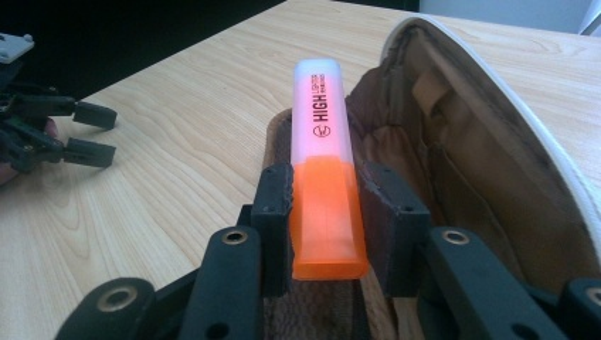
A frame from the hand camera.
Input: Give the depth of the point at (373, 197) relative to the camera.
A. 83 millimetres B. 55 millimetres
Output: A. 83 millimetres
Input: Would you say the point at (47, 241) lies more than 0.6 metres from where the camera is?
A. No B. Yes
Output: A. No
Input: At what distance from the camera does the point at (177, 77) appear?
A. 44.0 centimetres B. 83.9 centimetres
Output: A. 44.0 centimetres
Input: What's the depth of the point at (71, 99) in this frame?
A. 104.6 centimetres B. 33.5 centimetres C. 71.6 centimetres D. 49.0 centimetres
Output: B. 33.5 centimetres
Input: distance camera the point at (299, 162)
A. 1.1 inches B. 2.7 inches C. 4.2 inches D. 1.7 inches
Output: C. 4.2 inches
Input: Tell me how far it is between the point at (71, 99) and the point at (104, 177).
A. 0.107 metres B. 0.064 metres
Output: A. 0.107 metres
